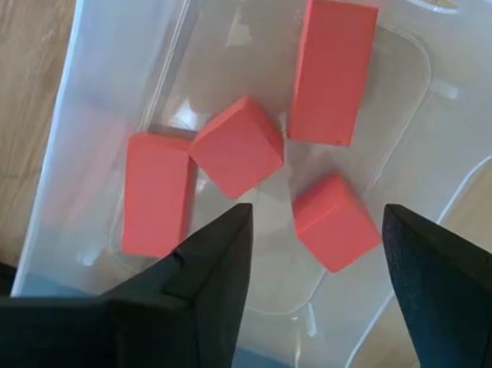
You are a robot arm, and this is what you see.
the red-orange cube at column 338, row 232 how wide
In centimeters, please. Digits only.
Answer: 3.2
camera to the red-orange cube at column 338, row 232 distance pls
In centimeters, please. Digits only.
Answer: 17.7
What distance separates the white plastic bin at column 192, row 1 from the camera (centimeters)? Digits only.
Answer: 17.2
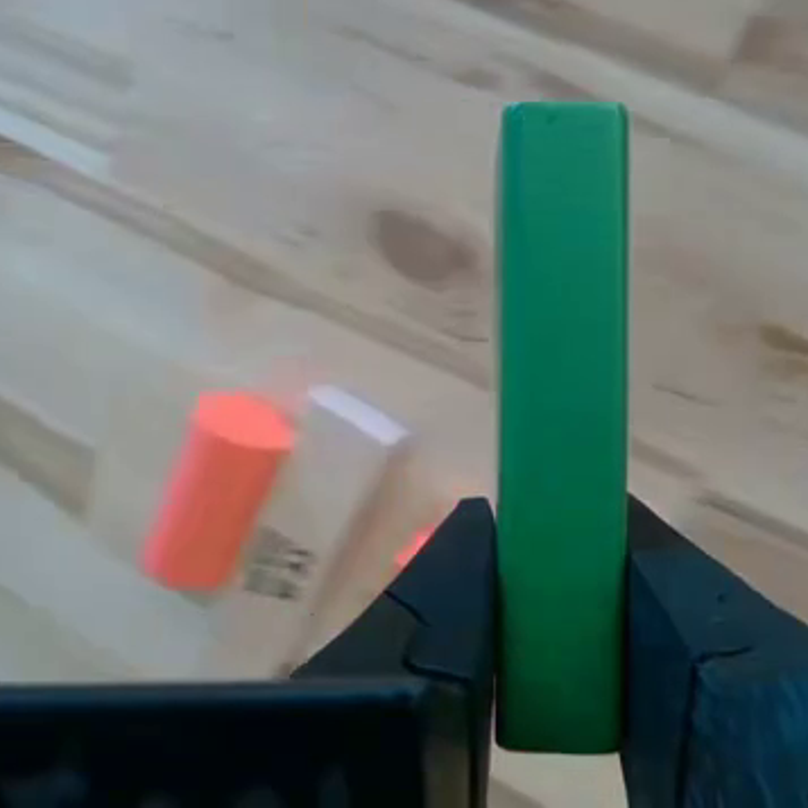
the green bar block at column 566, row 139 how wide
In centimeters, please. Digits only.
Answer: 1.4
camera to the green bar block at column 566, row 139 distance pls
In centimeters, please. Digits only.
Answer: 8.3
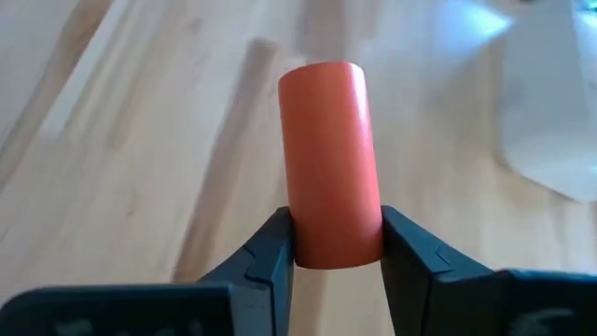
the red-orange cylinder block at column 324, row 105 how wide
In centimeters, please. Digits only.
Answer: 2.8
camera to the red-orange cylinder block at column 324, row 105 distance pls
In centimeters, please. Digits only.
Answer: 9.2
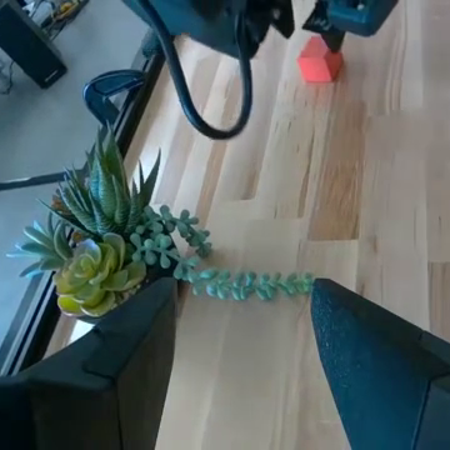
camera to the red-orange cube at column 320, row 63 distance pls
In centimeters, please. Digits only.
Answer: 38.0
